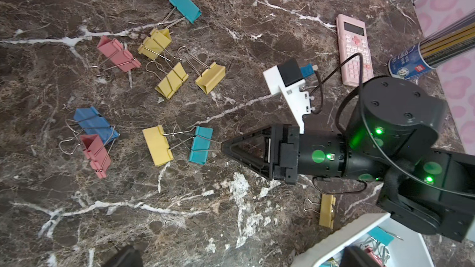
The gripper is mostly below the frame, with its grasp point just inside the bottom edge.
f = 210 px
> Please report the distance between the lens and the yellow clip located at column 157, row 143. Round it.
0.30 m.
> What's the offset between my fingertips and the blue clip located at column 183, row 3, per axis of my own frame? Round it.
Left 0.10 m, up 0.11 m, forward 0.36 m.
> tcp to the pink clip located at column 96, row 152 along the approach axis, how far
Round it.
0.15 m.
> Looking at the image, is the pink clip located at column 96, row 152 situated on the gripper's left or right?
Left.
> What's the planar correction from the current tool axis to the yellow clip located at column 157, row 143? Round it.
Left 0.11 m, down 0.05 m.
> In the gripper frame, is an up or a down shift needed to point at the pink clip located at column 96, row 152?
Down.
